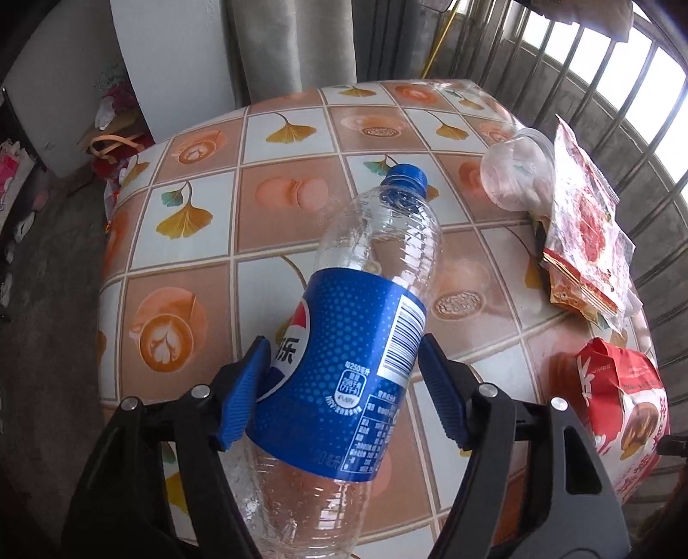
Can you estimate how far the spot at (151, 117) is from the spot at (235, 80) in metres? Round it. Estimated: 0.28 m.
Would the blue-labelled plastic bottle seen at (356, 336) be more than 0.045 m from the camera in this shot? Yes.
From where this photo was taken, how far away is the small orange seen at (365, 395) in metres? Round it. I can't find the small orange in this picture.
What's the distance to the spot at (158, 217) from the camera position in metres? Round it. The camera is 0.18 m from the spot at (158, 217).
